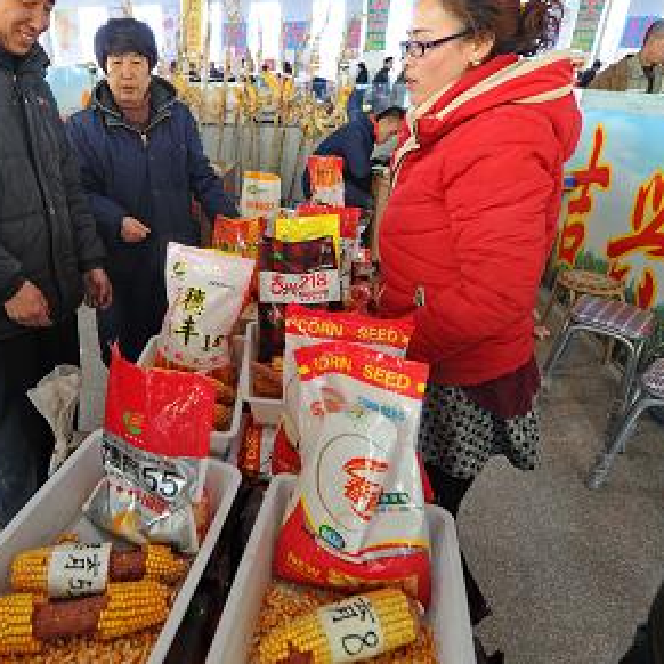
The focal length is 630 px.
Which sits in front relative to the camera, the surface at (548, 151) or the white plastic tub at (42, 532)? The white plastic tub at (42, 532)
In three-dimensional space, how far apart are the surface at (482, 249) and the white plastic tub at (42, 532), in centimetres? 81.5 cm
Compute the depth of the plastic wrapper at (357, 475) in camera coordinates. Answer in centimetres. 82.6 cm
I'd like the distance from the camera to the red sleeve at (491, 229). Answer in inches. 41.2 in
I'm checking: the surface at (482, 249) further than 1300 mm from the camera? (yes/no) No
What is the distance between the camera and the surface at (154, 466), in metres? 0.882 m
